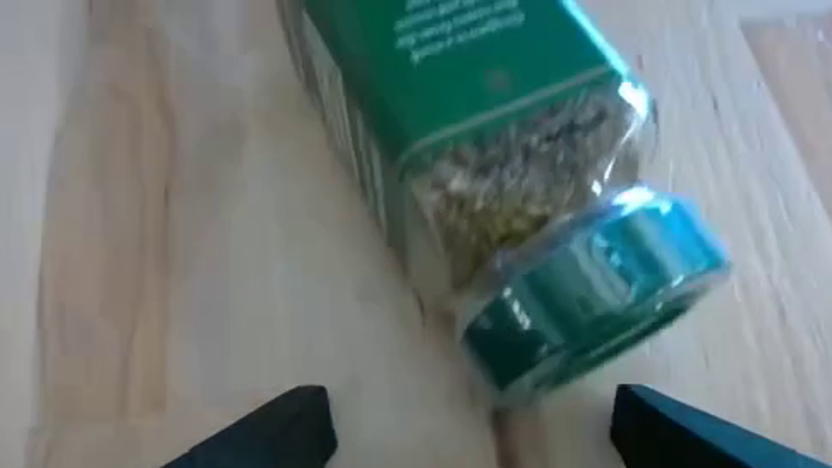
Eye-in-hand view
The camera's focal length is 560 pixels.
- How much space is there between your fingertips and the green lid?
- approx. 4.5 cm
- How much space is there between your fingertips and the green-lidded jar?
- approx. 5.6 cm
